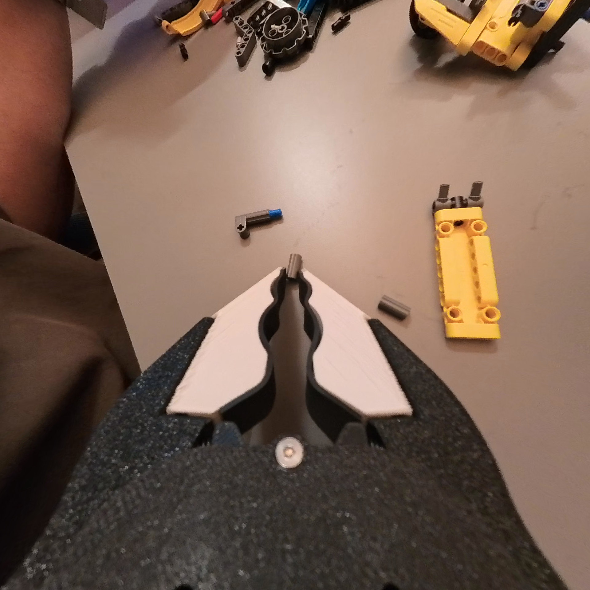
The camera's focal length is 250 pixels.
Checking the spot at pixel (520, 180) against the spot at pixel (293, 15), the farther from the camera turns out to be the spot at pixel (293, 15).
When the spot at pixel (408, 179) and the spot at pixel (308, 111) are compared by distance to the camera, the closer is the spot at pixel (408, 179).
The distance between the lens and the spot at pixel (46, 442) is 136 millimetres.
Going straight from the spot at pixel (441, 211) to the spot at pixel (144, 242) covers 204 millimetres.
